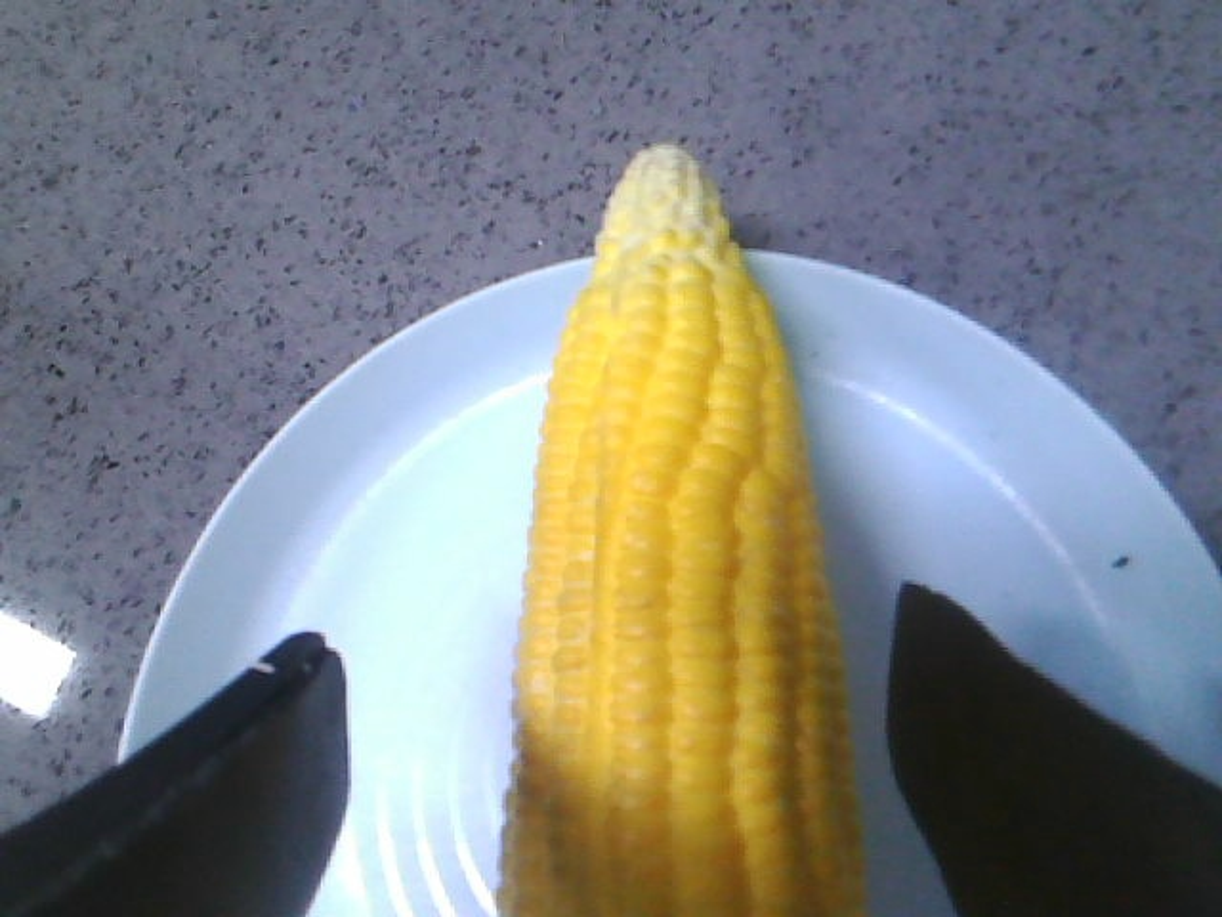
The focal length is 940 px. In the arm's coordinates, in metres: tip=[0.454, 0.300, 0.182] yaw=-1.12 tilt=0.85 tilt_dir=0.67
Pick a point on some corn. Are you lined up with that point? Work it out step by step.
Corn: pixel (680, 788)
Going straight down, the gripper lands at: (648, 709)
Offset right in the picture ≈ 0.003 m
Offset up in the picture ≈ -0.009 m
Picture right, in the arm's axes = (cos(yaw), sin(yaw)) = (cos(-1.12), sin(-1.12)) = (0.436, -0.900)
Picture up, in the arm's axes = (-sin(yaw), cos(yaw)) = (0.900, 0.436)
Move = offset right × picture right + offset up × picture up = 0.003 × (0.436, -0.900) + (-0.009) × (0.900, 0.436) = (-0.007, -0.007) m
Goal = tip + move = (0.454, 0.300) + (-0.007, -0.007) = (0.447, 0.293) m
Length of the move = √((-0.007)² + (-0.007)²) = 0.010 m
Lined up (within 0.02 m)? 0.010 < 0.02, so yes
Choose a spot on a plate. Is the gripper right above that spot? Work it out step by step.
Plate: pixel (974, 482)
Going straight down, the gripper lands at: (648, 709)
Offset right in the picture ≈ 0.051 m
Offset up in the picture ≈ 0.043 m
Picture right, in the arm's axes = (cos(yaw), sin(yaw)) = (cos(-1.12), sin(-1.12)) = (0.436, -0.900)
Picture up, in the arm's axes = (-sin(yaw), cos(yaw)) = (0.900, 0.436)
Move = offset right × picture right + offset up × picture up = 0.051 × (0.436, -0.900) + 0.043 × (0.900, 0.436) = (0.061, -0.027) m
Goal = tip + move = (0.454, 0.300) + (0.061, -0.027) = (0.515, 0.273) m
Length of the move = √(0.061² + (-0.027)²) = 0.067 m
Lined up (within 0.02 m)? 0.067 ≥ 0.02, so no
